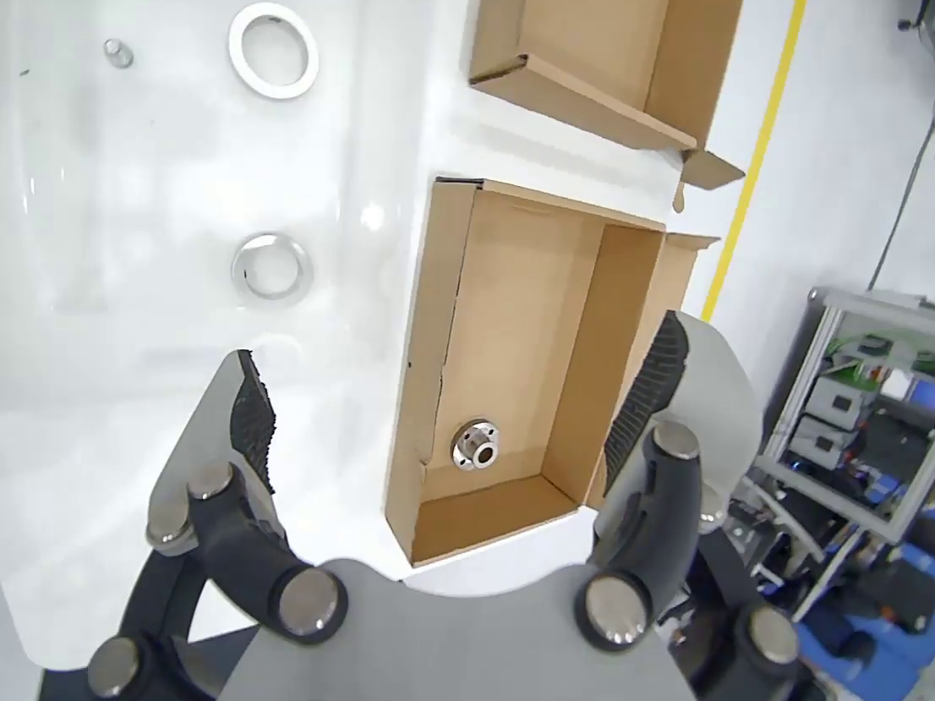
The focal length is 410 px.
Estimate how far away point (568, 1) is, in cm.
31.5
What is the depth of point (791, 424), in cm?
257.7
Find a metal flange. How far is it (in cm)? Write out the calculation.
Location: (472, 445)
Edges: (475, 418), (475, 469)
Size in the image = 469 - 418 = 51 px
True size: about 5.0 cm
Distance from the camera = focal length * true size / size in the image = 410 * 5.0 / 51 = 40.2 cm
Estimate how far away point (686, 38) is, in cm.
36.3
